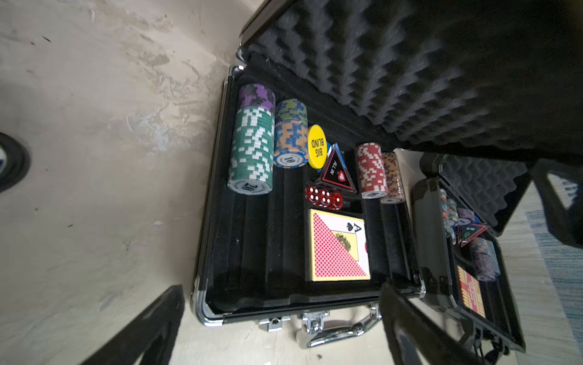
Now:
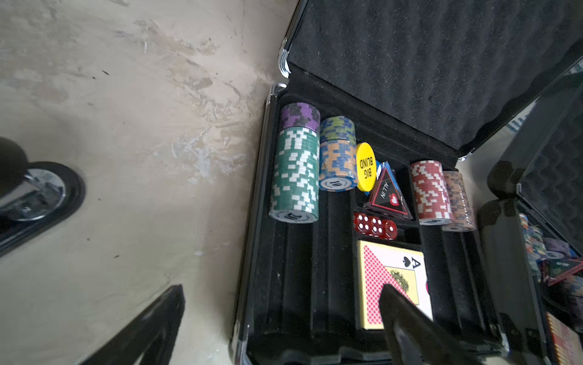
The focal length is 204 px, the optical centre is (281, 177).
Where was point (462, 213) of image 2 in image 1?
[396, 187]
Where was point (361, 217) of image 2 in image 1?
[312, 190]
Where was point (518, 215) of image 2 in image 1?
[439, 190]
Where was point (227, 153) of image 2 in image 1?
[186, 129]
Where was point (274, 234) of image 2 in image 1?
[233, 205]
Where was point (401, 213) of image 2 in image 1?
[347, 188]
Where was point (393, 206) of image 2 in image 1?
[340, 182]
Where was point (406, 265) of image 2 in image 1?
[349, 229]
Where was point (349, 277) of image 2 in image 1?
[301, 241]
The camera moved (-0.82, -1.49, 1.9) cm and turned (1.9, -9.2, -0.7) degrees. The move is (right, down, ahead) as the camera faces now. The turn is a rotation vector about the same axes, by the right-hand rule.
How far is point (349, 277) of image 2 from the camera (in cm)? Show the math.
In image 1: (301, 241)
Lens distortion: small, but non-square pixels can throw off triangulation
Estimated depth ≈ 17.9 cm
